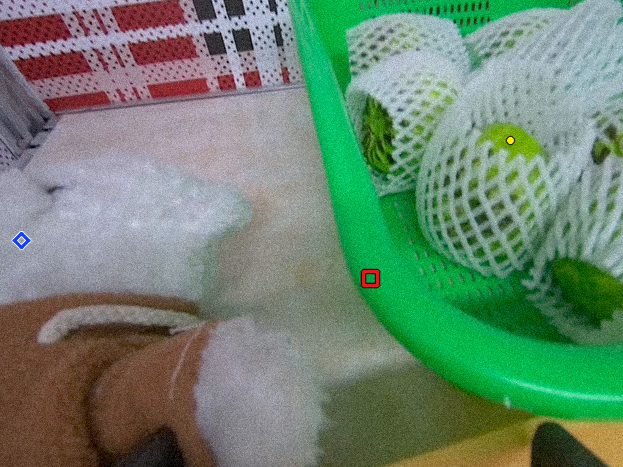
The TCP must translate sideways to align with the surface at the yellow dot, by 2.8 in right.
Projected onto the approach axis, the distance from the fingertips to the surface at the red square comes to 0.9 in.
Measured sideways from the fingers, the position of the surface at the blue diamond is 4.7 in left.
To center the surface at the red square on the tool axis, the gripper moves 0.2 in right and 1.3 in up.
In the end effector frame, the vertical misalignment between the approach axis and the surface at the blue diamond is 1.2 in up.
